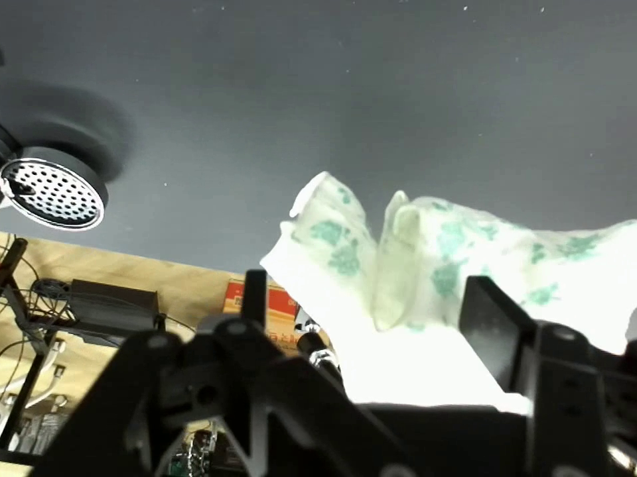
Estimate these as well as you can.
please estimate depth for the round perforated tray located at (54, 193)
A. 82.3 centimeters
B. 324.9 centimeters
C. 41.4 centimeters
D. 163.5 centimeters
C
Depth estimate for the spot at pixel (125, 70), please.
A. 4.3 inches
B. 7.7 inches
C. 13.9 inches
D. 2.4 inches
C
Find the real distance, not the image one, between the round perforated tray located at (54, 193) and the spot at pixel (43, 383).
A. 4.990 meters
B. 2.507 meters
B
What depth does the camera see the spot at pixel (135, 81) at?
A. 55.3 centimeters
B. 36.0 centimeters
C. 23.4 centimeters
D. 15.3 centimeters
B
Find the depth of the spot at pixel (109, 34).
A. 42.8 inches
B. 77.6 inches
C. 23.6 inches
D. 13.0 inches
D
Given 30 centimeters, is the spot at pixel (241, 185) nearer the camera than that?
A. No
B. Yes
A
